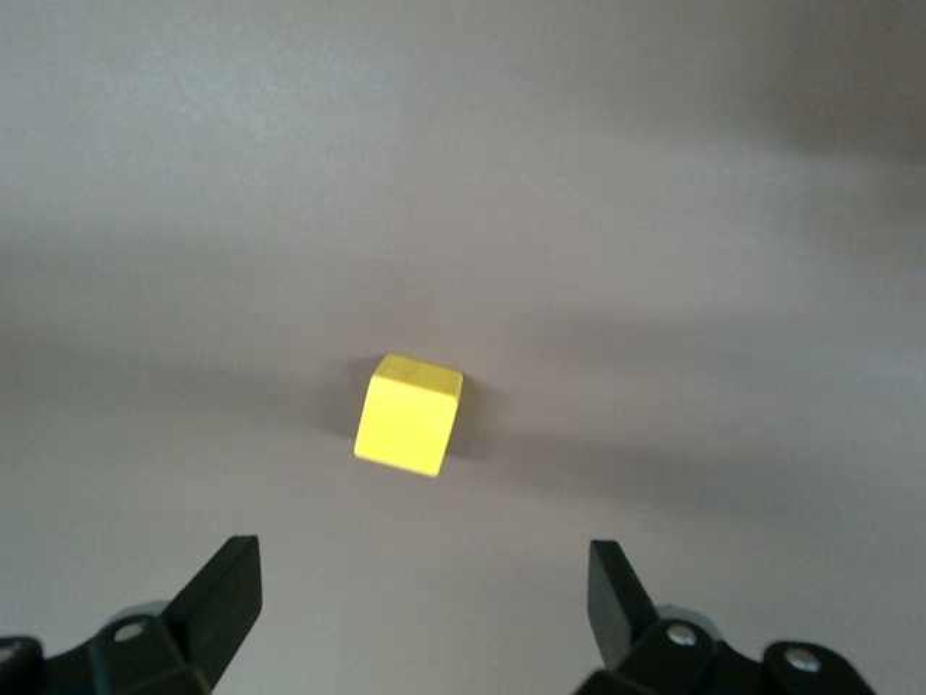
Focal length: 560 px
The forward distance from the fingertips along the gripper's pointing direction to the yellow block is 15cm.
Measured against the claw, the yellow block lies left.
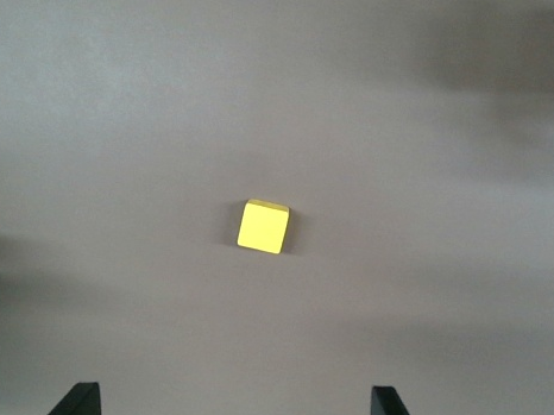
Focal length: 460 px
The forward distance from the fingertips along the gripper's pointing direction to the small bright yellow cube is 36cm.
